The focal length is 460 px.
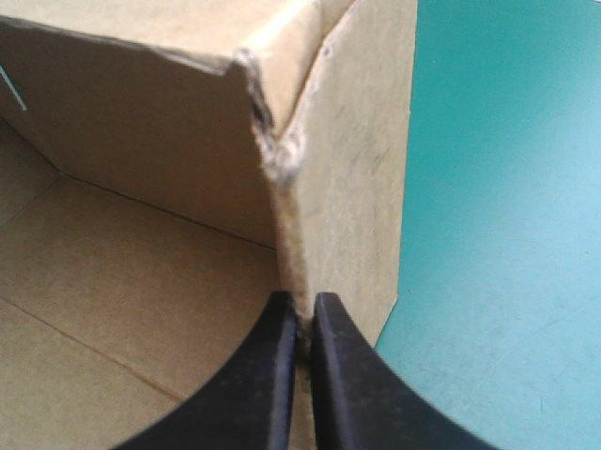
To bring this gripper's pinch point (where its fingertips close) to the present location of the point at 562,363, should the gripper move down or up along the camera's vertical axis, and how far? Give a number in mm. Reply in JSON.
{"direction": "down", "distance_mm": 45}

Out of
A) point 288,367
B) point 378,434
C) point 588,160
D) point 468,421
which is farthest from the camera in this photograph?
point 588,160

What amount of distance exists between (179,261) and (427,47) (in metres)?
0.285

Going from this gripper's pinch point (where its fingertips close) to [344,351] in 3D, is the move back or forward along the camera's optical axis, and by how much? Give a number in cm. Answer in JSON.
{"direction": "back", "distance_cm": 3.4}

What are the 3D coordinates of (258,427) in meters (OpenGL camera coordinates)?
(-0.006, -0.031, -0.063)

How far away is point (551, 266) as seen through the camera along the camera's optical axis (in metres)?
0.258

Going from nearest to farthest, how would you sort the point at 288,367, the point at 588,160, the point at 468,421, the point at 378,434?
the point at 378,434 < the point at 288,367 < the point at 468,421 < the point at 588,160

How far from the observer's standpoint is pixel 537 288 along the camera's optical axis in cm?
25.2

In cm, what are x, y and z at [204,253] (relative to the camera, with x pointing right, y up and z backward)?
(-5.1, -2.7, -24.8)

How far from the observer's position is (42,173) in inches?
11.26

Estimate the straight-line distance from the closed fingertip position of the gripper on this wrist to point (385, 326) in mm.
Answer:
138

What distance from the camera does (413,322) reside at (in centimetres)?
24.8

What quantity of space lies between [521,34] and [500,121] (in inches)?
4.43

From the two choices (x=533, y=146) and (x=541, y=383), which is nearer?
(x=541, y=383)

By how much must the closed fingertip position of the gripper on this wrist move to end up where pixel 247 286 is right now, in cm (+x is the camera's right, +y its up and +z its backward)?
(-2.8, -1.0, -11.2)

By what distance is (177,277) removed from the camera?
0.243m

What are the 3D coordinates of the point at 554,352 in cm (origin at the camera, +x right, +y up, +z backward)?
(12.5, -7.4, -23.0)

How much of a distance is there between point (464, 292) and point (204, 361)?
0.465 ft

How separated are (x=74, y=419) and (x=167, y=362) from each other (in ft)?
0.154

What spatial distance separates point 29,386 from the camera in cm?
22.4

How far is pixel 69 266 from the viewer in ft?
0.846

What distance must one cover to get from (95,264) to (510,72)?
0.328 m

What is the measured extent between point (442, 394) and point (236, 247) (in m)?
0.125

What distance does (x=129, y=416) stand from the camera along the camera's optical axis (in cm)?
20.9

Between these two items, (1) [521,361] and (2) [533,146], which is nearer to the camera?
(1) [521,361]

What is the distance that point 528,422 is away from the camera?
0.695 ft

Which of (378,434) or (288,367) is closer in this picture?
(378,434)
